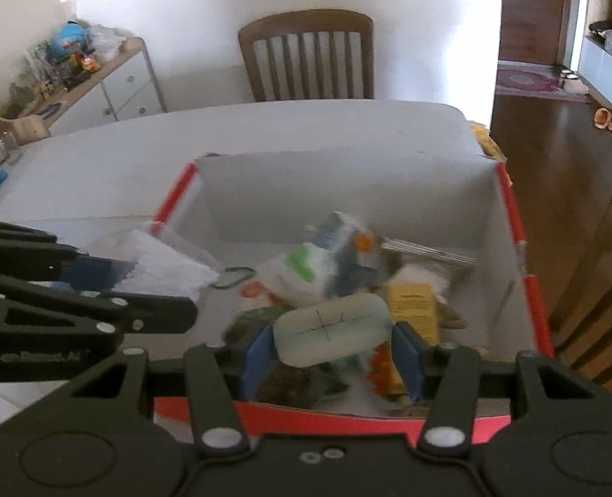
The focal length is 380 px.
Find the real distance, not the image one, between the spot at (214, 383) and the spot at (502, 205). Report lengths in mm. Tell me briefly.
Answer:
251 mm or so.
Find the real distance, not the image one, between the spot at (253, 242) and the spot at (236, 315). Report lengths in mm. Tell me briefly.
Answer:
107 mm or so.
Find the real distance, not the image one, between the spot at (477, 24) and the spot at (236, 363). Report lengths in mm. Tell me briefly.
Answer:
1308 mm or so.
